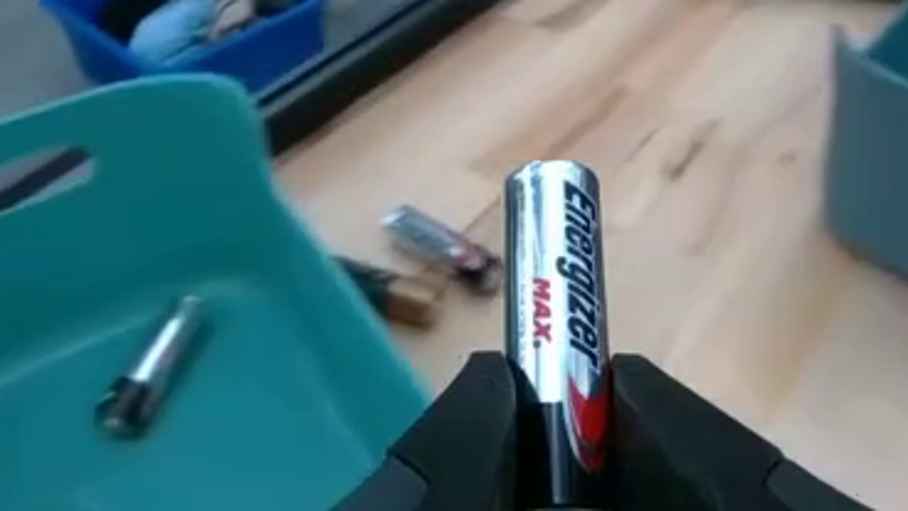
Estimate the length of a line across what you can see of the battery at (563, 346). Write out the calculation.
Actual size ≈ 1.3 cm
Edge pixels: (507, 346), (608, 346)
Apparent size = 608 - 507 = 101 px
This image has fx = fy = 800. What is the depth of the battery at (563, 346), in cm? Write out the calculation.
Depth = focal length × actual size / apparent size = 800 × 1.3 / 101 = 10.3 cm
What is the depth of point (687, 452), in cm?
7.5
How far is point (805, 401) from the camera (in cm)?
24.9
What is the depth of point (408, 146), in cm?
35.0
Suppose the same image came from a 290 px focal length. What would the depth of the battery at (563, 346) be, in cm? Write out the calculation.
Depth = focal length × actual size / apparent size = 290 × 1.3 / 101 = 3.7 cm
